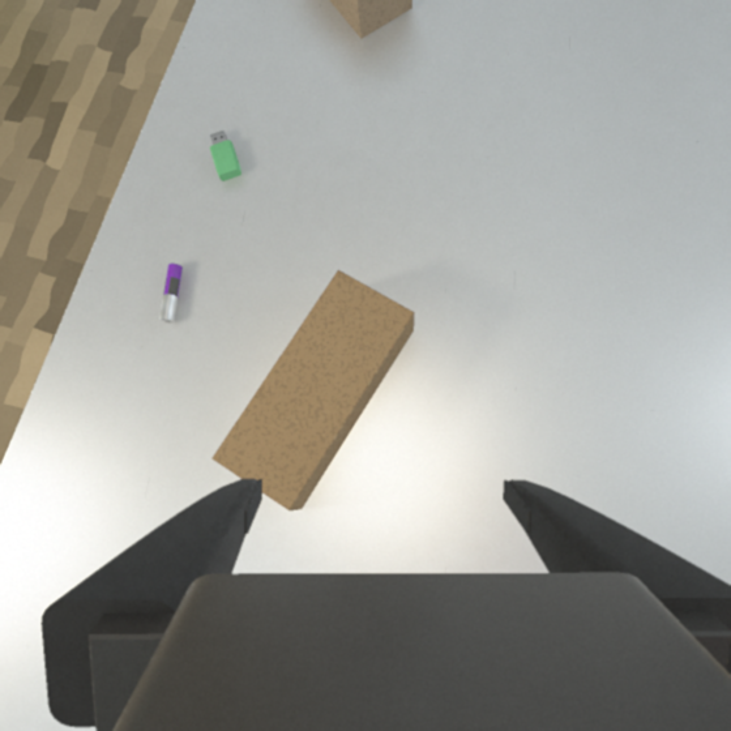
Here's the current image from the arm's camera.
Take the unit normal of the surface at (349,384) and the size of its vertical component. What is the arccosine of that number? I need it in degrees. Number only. 0
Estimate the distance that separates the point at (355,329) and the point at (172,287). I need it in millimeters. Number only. 150
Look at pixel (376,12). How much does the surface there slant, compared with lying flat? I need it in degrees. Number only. 90
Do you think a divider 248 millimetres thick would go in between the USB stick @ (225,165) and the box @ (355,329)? no
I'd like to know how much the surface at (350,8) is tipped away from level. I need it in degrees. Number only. 90
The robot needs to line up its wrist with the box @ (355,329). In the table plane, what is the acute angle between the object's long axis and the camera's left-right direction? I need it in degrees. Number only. 58
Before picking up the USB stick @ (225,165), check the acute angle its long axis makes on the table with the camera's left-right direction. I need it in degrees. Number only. 71
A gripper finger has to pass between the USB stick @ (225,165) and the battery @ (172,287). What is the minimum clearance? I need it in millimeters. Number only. 78
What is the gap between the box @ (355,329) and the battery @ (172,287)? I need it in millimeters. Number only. 96
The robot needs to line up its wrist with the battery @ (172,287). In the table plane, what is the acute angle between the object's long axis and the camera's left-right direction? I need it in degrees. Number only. 86
